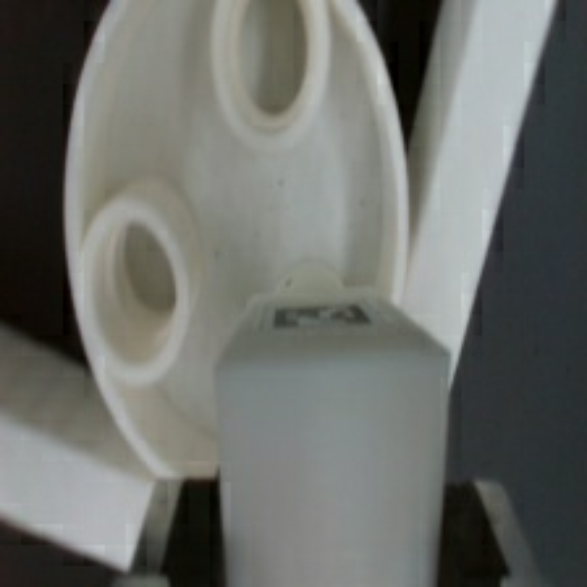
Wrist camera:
(1) depth of the seat at pixel (x=224, y=250)
A rough figure will do. Spell it out.
Solution: One hundred forty-five millimetres
(2) What's the distance to the spot at (x=93, y=381) from the camera position? A rough figure will do. Spell it out.
Solution: One hundred fifty-eight millimetres
(3) Is the spot at (x=108, y=352) nearer than 250 millimetres to the camera or not?
Solution: Yes
(4) Quick one: depth of the spot at (x=425, y=501)? A rough figure will do. Spell it out.
Solution: Seventy millimetres
(5) How do the spot at (x=182, y=64) and the spot at (x=564, y=307) compare, which is closer to the camera?
Solution: The spot at (x=182, y=64)
(6) Depth estimate for the spot at (x=386, y=383), please. A rough figure will do. Spell it out.
Solution: Sixty-six millimetres
(7) For the log: distance between the spot at (x=305, y=522) and the seat at pixel (x=224, y=250)? A rough figure will do. Spell it out.
Solution: Eighty-seven millimetres
